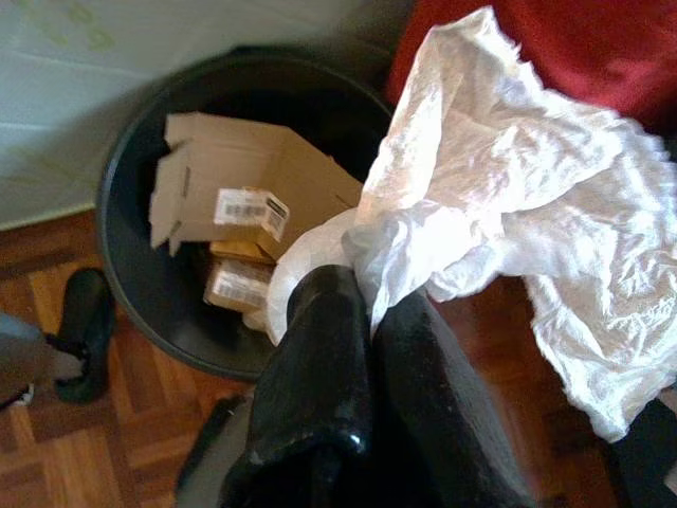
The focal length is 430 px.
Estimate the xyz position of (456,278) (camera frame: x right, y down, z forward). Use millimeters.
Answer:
(27, 7, 94)

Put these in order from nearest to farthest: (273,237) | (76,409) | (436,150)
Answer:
(436,150) → (273,237) → (76,409)

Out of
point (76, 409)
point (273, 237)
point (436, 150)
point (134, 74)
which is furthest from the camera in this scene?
point (76, 409)

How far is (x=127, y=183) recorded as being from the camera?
0.389m

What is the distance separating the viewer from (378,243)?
77 mm

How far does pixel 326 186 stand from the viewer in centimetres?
44.3

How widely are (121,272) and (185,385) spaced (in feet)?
1.208

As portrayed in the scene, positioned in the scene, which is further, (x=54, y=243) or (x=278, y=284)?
(x=54, y=243)

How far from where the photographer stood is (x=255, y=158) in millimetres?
465

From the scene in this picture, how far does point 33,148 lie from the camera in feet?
1.502

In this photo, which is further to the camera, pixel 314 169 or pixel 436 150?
pixel 314 169

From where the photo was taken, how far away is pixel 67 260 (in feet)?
2.196

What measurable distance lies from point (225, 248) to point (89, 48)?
251mm

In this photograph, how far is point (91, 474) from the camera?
26.40 inches

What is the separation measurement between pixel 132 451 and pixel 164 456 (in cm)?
5.0

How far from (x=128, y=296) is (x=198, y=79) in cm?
20.2

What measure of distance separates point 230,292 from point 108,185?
184 mm

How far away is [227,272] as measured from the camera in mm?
502

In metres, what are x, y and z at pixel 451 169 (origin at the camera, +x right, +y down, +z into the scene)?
(0.027, -0.019, 0.100)

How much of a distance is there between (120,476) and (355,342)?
0.779 meters

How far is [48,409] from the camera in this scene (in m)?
0.666

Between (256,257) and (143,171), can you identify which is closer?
(143,171)

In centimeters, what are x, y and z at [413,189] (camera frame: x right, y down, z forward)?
(1.7, -1.3, 9.1)
